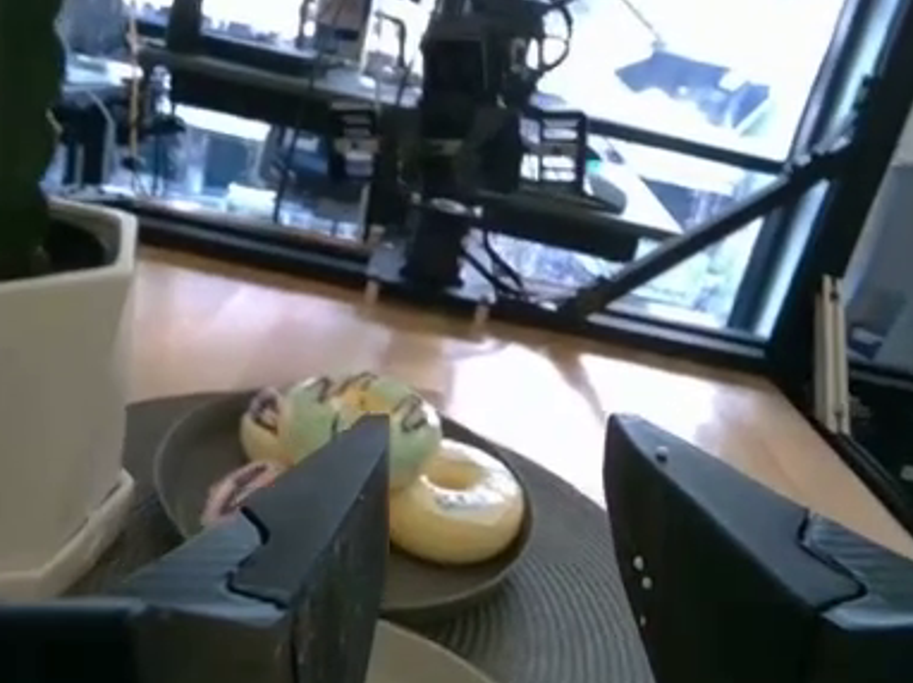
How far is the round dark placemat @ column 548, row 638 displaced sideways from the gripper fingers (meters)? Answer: right by 0.040 meters
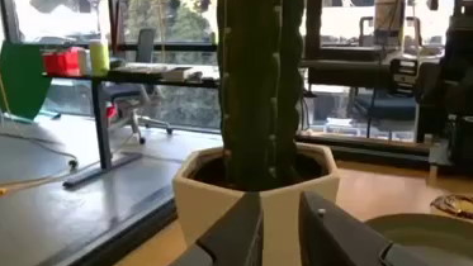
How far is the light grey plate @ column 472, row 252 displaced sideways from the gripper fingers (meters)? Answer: right by 0.234 meters
